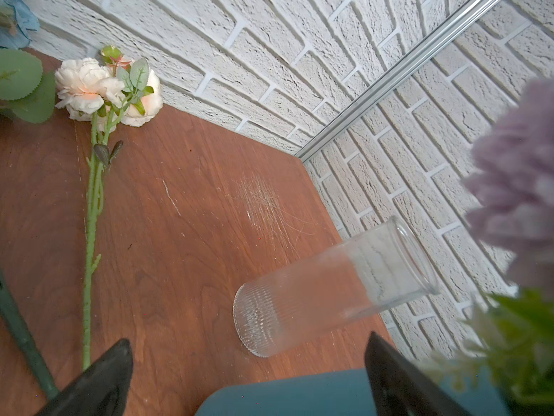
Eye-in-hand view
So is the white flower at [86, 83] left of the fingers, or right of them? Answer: left
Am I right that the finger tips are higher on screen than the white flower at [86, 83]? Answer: no
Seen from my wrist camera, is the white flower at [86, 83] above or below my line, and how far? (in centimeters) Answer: up by 8.7
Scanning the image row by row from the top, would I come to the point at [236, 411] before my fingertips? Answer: no
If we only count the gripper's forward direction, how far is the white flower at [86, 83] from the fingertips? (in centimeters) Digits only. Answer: 22.4
